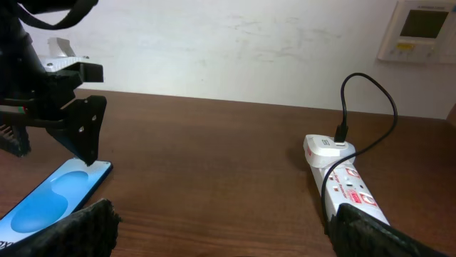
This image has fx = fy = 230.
The side offset from the fingertips to the white adapter at pixel column 347, row 190 works out to 6.5 inches right.
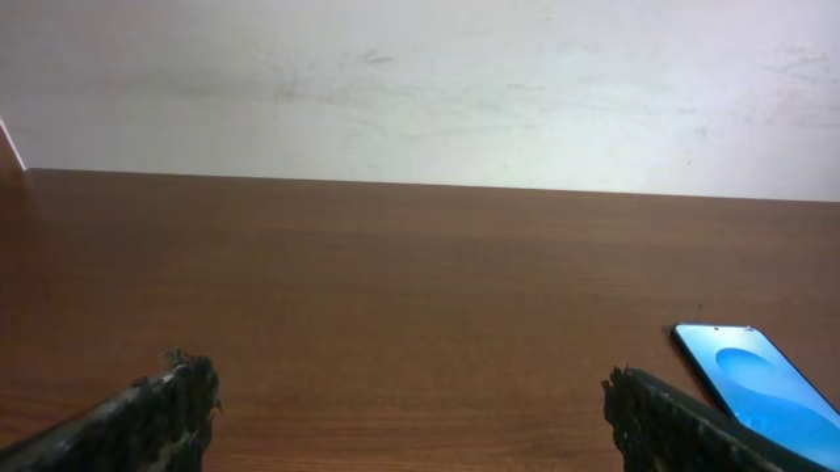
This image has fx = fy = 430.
The side offset from the fingertips to the phone at pixel column 759, row 388 works out to 9.8 inches right.
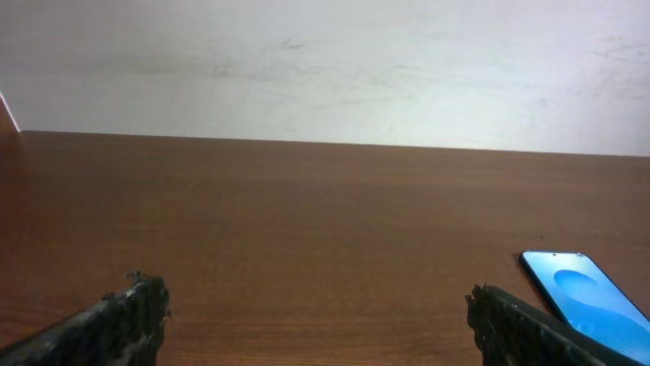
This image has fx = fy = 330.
The side offset from the fingertips to the phone at pixel column 587, row 301 works out to 9.8 inches right.
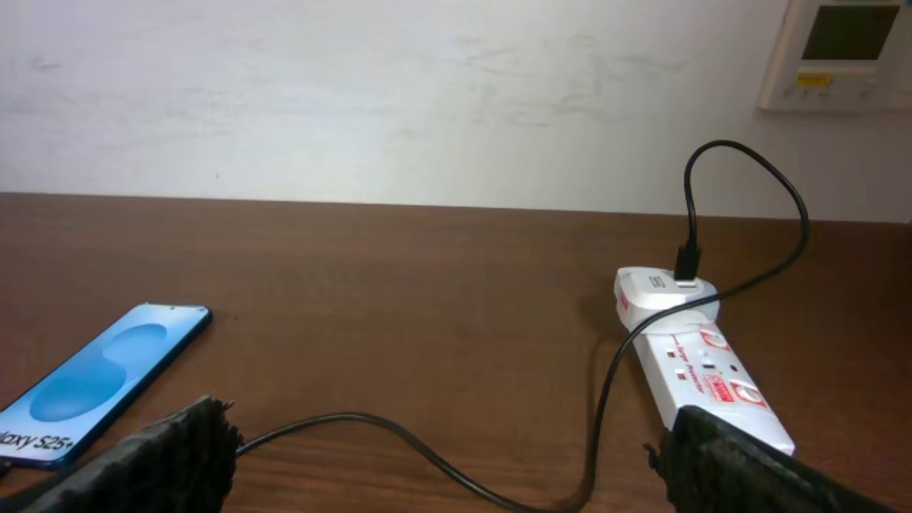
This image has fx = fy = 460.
The side offset from the fingertips to the phone at pixel column 64, row 412 works out to 10.1 inches left.
